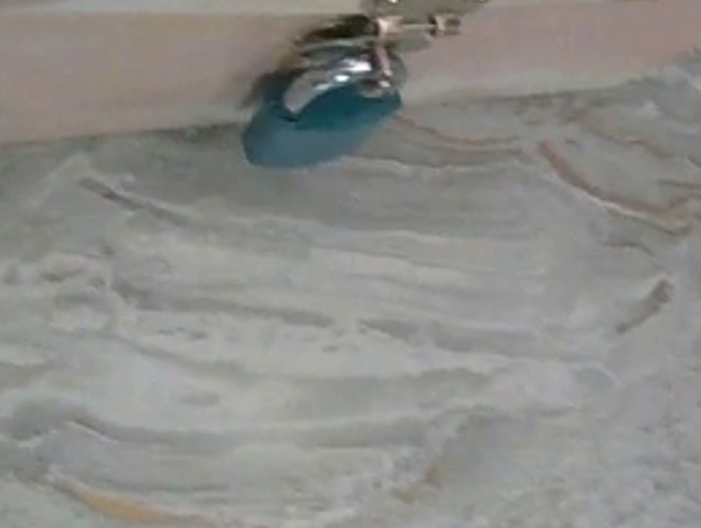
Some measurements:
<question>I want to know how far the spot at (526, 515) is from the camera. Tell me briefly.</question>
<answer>Maybe 23.6 centimetres.</answer>
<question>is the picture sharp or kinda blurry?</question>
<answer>it's kinda blurry, with soft, smeared detail.</answer>
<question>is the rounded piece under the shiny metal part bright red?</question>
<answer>no, it's a teal blue color.</answer>
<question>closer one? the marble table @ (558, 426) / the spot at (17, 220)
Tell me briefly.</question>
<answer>The spot at (17, 220), I think.</answer>
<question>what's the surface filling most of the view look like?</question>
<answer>grey and streaky, like marble</answer>
